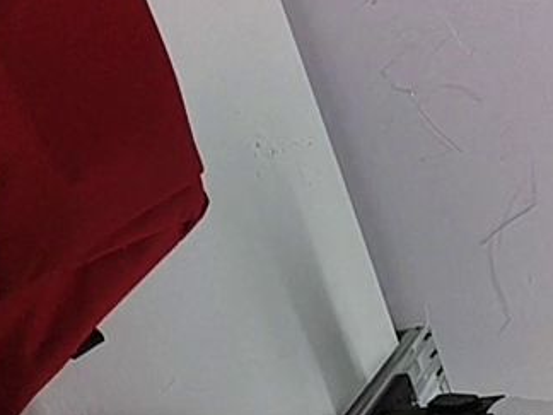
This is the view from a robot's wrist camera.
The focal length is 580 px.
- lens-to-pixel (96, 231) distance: 24.5 cm
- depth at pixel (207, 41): 56.5 cm
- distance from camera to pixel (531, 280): 67.1 cm
